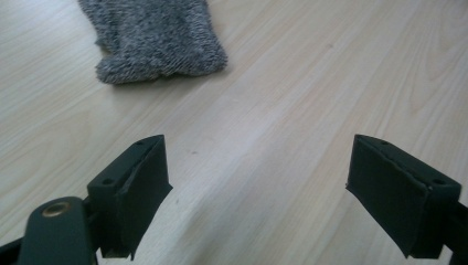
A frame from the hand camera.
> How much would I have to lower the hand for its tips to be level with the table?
40 mm
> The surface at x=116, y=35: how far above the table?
23 mm
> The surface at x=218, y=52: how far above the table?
17 mm
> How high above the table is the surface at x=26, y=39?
0 mm
